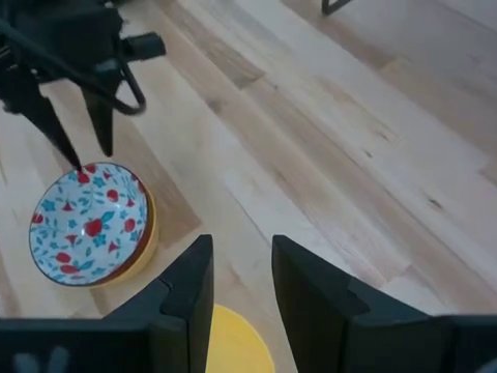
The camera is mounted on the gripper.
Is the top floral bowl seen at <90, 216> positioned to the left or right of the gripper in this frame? left
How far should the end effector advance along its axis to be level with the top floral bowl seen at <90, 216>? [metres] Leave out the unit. 0.232
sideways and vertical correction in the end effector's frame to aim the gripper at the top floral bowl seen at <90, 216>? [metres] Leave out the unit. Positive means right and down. -0.140, 0.098
